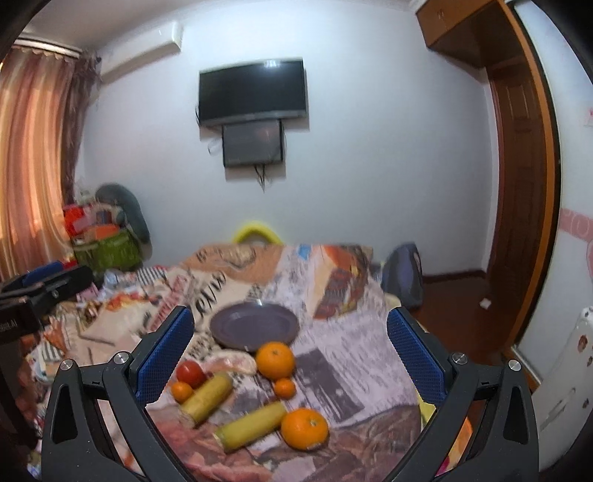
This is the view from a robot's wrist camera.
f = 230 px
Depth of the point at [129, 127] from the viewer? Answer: Its depth is about 134cm.
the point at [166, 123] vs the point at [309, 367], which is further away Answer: My answer is the point at [166, 123].
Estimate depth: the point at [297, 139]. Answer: I'd estimate 140cm.
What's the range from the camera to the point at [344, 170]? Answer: 146cm.
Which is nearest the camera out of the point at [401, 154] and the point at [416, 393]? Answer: I'd say the point at [416, 393].
